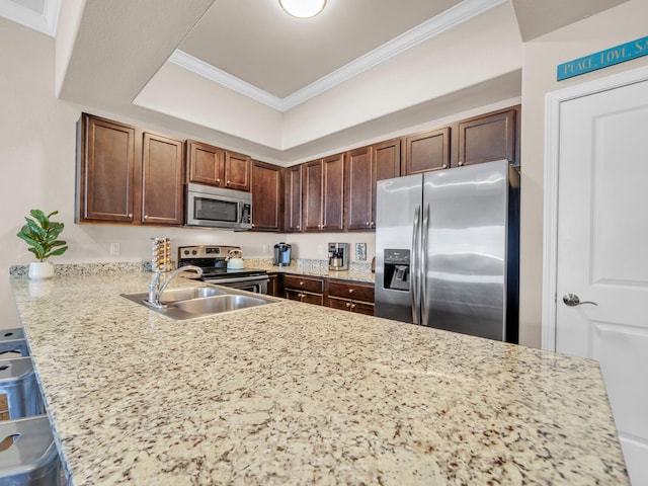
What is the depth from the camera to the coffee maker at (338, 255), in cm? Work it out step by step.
Edges: (338, 242), (338, 270)
Actual size across the view: about 35.0 cm
Apparent size = 270 - 242 = 28 px
Focal length: about 300 px
Distance from the camera = focal length * actual size / apparent size = 300 * 35.0 / 28 = 375.0 cm
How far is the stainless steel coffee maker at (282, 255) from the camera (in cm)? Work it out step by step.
Edges: (282, 242), (282, 266)
Actual size across the view: about 33.3 cm
Apparent size = 266 - 242 = 24 px
Distance from the camera = focal length * actual size / apparent size = 300 * 33.3 / 24 = 416.2 cm
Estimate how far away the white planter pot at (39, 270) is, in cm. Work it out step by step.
Edges: (28, 270), (54, 270)
Actual size across the view: about 19.5 cm
Apparent size = 54 - 28 = 26 px
Distance from the camera = focal length * actual size / apparent size = 300 * 19.5 / 26 = 225.0 cm
